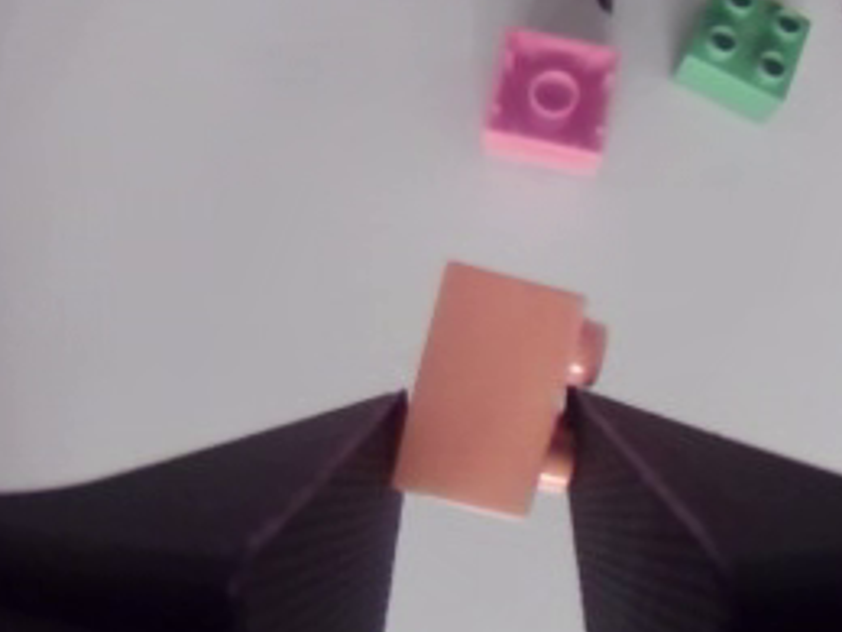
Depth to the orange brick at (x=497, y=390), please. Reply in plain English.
The orange brick at (x=497, y=390) appears at a camera distance of 3.7 inches.

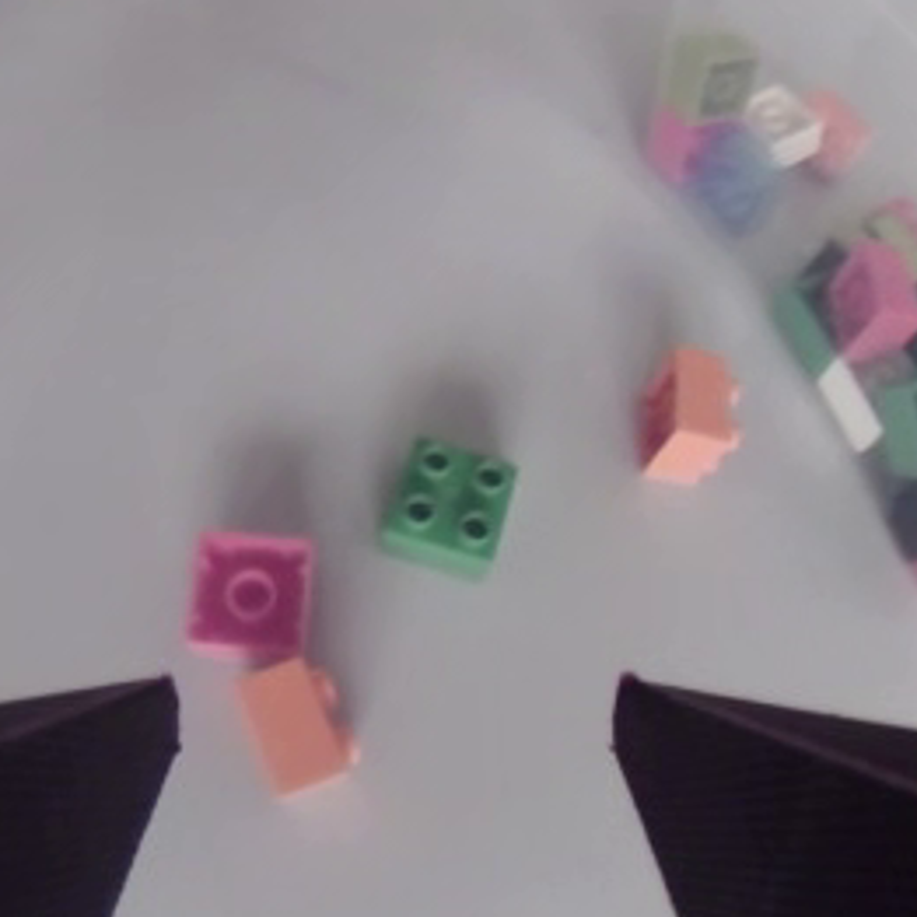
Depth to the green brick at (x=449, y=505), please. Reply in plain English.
The green brick at (x=449, y=505) appears at a camera distance of 8.9 inches.

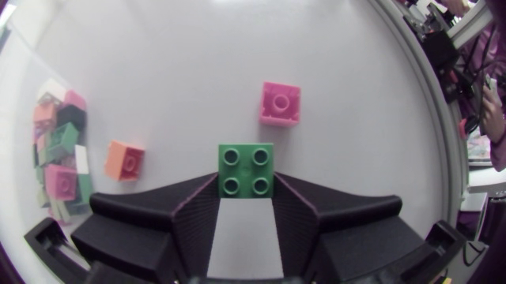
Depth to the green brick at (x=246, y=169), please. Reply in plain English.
The green brick at (x=246, y=169) appears at a camera distance of 3.7 inches.

